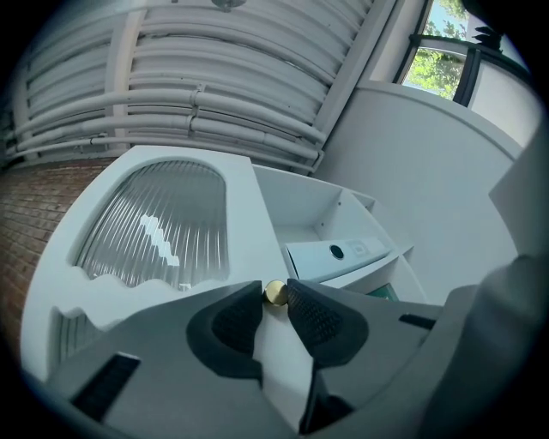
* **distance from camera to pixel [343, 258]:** 21.3 centimetres
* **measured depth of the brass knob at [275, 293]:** 10.4 centimetres
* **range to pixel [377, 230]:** 37.9 centimetres
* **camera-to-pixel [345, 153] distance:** 100.3 centimetres
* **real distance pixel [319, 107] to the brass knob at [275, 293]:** 167.9 centimetres
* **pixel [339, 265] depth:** 20.1 centimetres
